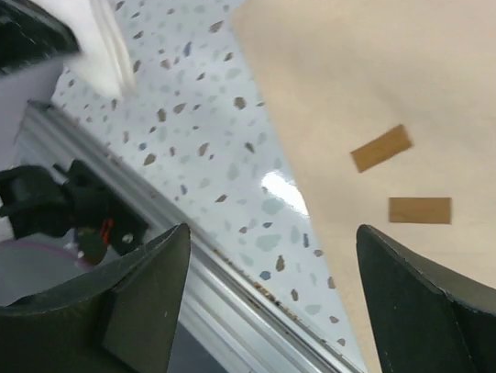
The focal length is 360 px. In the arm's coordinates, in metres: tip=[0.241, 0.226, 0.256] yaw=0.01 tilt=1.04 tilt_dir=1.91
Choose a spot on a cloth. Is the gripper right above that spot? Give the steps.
Cloth: pixel (358, 50)
Going straight down, the gripper lands at: (389, 224)
Error right in the picture ≈ -0.025 m
Error up in the picture ≈ 0.182 m
Picture right, in the arm's axes = (cos(yaw), sin(yaw)) = (cos(0.01), sin(0.01)) = (1.000, 0.010)
Picture up, in the arm's axes = (-sin(yaw), cos(yaw)) = (-0.010, 1.000)
Move = error right · picture right + error up · picture up = -0.025 · (1.000, 0.010) + 0.182 · (-0.010, 1.000) = (-0.027, 0.182) m
New position = tip + move = (0.241, 0.226) + (-0.027, 0.182) = (0.214, 0.408) m
Distance to move = √((-0.027)² + 0.182²) = 0.184 m
Lined up (within 0.02 m)? 0.184 ≥ 0.02, so no
